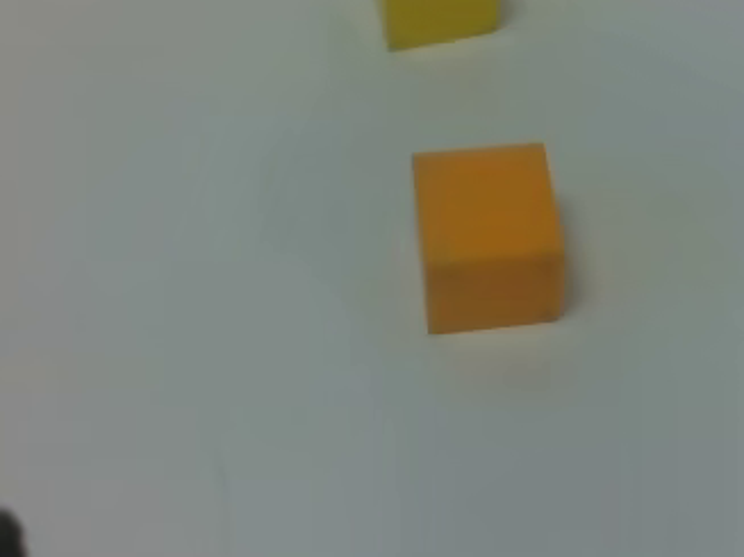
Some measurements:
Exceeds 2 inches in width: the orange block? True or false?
false
